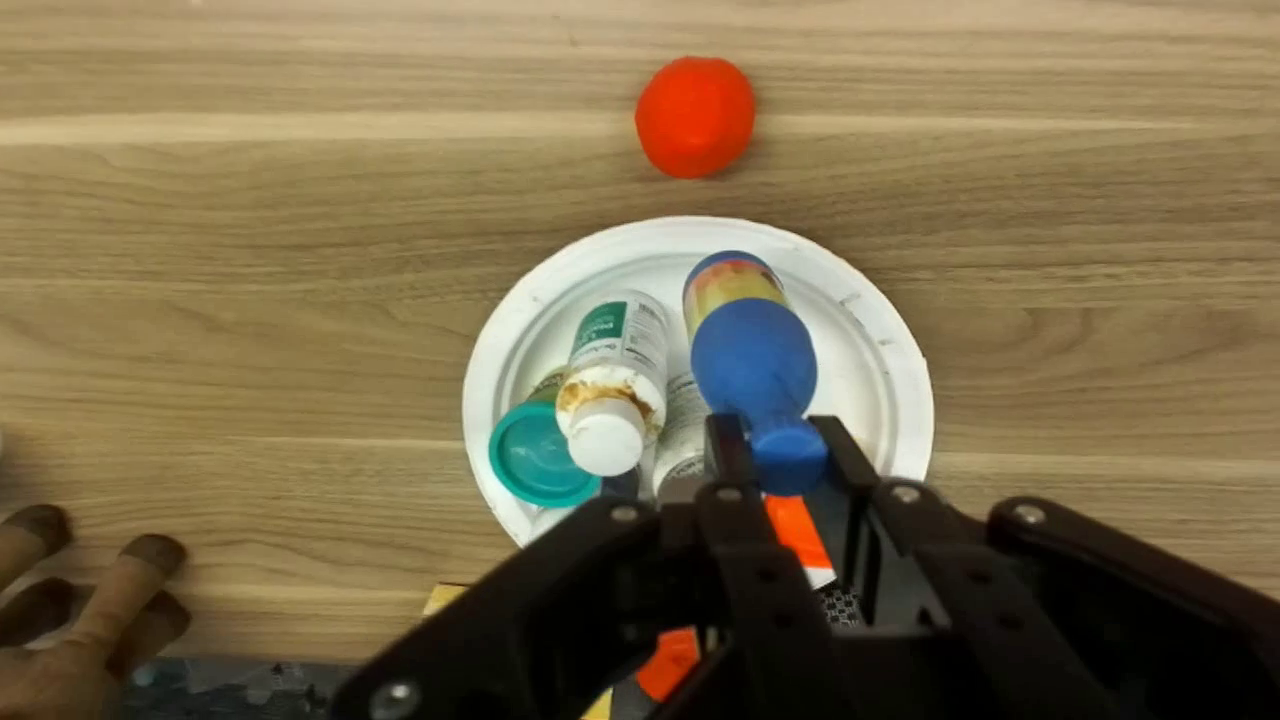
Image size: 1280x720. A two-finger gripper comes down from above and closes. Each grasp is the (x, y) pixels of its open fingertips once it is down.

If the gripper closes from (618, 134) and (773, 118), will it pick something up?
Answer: Yes

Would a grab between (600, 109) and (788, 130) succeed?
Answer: Yes

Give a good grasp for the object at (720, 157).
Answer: [[610, 103], [779, 126]]

